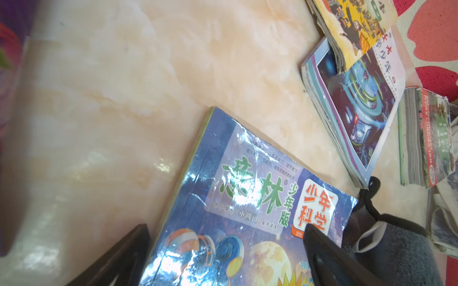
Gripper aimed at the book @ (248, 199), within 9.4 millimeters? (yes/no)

No

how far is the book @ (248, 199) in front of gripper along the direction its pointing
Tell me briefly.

31 millimeters forward.

